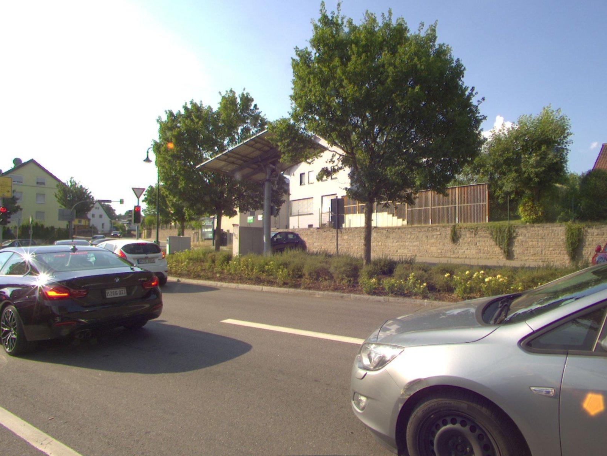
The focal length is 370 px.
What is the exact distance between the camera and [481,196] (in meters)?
24.0

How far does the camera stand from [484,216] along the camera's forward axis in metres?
23.8

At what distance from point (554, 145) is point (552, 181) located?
82.5 inches

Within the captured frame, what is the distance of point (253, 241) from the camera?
1598cm

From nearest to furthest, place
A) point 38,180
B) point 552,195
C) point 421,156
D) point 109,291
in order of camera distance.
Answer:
point 109,291, point 421,156, point 552,195, point 38,180

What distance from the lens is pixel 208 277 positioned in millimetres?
12801

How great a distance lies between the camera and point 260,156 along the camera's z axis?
1495 centimetres

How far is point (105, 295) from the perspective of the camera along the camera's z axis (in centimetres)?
517

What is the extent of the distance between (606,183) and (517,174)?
14.6 ft

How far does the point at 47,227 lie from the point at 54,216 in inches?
533

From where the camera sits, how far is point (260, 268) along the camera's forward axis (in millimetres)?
12471

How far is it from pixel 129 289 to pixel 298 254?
883cm

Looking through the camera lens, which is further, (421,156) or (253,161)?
(253,161)

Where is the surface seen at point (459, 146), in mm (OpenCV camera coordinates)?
(3904, -1946, 9186)

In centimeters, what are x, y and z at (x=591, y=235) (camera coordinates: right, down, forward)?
(1398, 36, 1743)

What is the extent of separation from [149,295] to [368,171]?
6.75 metres

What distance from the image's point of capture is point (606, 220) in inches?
724

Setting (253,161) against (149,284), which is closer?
(149,284)

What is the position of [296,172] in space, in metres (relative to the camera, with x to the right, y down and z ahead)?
(-0.81, -6.25, 44.01)

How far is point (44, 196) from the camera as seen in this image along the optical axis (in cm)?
6221

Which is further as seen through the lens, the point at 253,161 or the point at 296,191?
the point at 296,191

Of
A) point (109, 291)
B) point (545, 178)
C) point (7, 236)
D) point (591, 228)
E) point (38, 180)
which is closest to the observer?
point (109, 291)

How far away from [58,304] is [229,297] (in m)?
5.00
